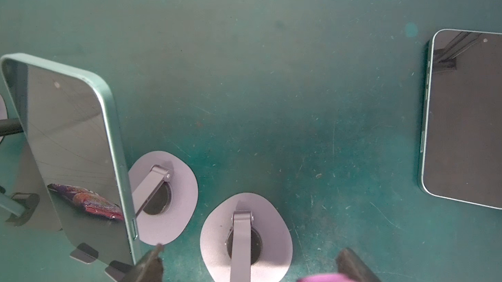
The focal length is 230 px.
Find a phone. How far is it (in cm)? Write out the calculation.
Position in the image: (469, 135)
Endpoints: (466, 202), (475, 31)
Size in the image = √((475 − 466)² + (202 − 31)²) = 171 px
True size ≈ 14.8 cm
Distance from the camera = focal length × true size / size in the image = 230 × 14.8 / 171 = 19.9 cm
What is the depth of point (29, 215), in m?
0.203
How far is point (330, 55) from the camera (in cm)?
23.9
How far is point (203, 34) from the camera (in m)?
0.263
